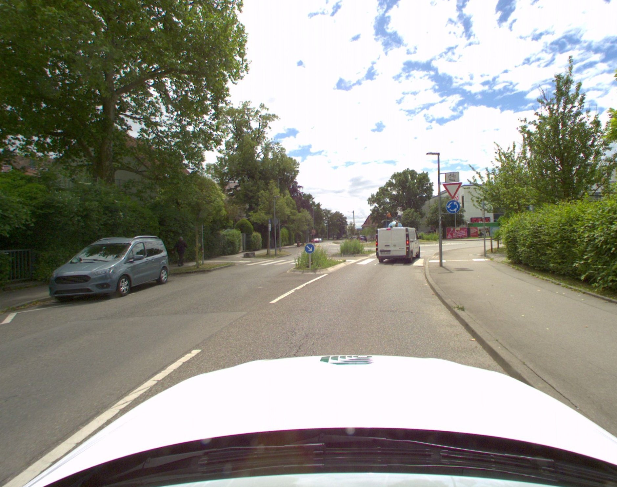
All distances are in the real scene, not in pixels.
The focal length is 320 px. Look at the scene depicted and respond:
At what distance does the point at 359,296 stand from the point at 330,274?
4.34m

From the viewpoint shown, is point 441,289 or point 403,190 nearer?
point 441,289

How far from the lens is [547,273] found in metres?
8.97

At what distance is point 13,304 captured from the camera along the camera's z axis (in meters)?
9.20

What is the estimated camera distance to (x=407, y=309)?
6391 mm

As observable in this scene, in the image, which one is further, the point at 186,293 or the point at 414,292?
the point at 186,293

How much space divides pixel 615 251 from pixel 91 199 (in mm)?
16987

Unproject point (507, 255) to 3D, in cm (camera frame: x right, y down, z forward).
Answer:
(889, 55, 1331)

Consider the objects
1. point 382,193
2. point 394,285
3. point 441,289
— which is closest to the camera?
point 441,289

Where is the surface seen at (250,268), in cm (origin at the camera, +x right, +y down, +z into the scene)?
(-293, 127, 1713)

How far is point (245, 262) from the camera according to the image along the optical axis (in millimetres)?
21726

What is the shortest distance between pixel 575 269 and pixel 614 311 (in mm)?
3247

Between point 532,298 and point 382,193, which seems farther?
point 382,193

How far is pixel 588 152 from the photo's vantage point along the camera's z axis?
34.8ft

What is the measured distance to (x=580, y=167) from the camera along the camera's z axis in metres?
10.4

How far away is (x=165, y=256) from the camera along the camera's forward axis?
1278 centimetres

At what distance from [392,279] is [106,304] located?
820 cm

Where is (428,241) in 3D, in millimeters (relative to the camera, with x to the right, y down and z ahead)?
(13958, -253, 35164)

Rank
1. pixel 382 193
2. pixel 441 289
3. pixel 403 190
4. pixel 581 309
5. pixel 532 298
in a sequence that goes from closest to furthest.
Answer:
1. pixel 581 309
2. pixel 532 298
3. pixel 441 289
4. pixel 403 190
5. pixel 382 193

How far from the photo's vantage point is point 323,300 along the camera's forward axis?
7569 millimetres

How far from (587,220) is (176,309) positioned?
978 cm

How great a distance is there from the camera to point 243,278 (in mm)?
12493

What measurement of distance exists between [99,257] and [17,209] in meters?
2.41
